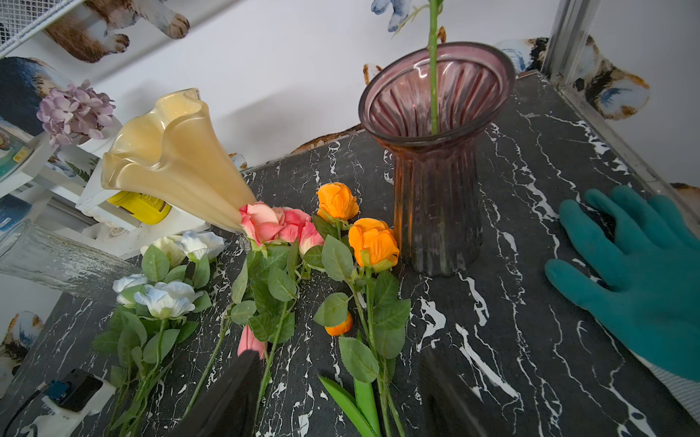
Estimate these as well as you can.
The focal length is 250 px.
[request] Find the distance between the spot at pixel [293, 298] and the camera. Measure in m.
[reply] The depth is 0.351 m.
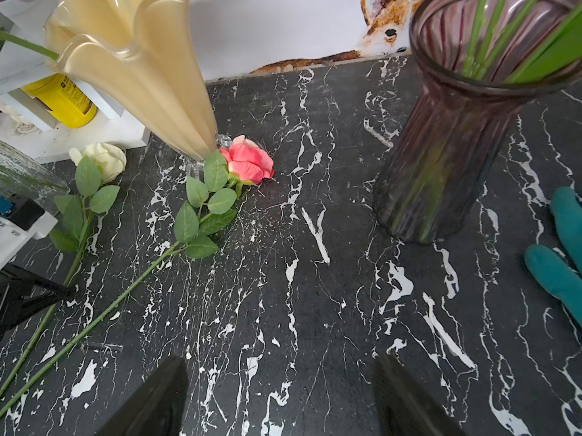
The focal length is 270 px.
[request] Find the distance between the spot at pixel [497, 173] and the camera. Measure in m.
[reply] The depth is 0.346 m.
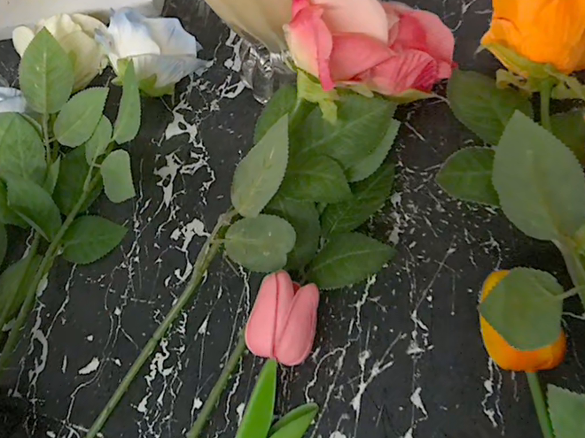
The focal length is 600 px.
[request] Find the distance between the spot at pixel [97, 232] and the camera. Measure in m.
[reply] The depth is 0.429 m.
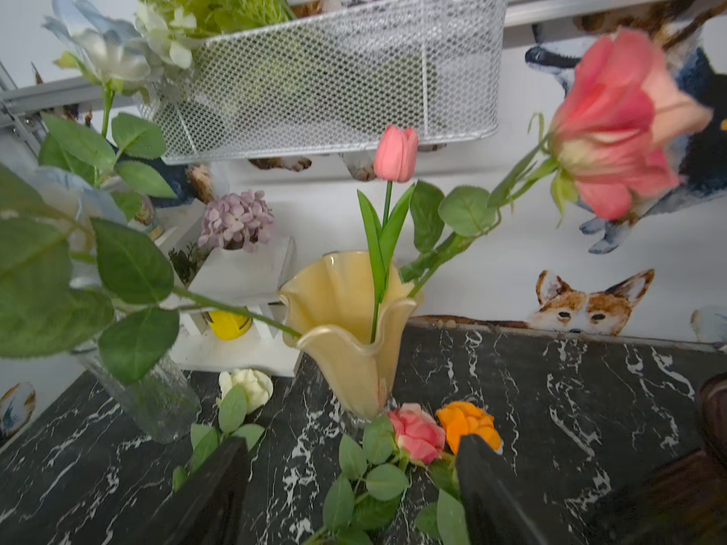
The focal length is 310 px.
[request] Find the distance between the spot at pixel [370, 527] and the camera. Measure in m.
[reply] The depth is 0.330 m.
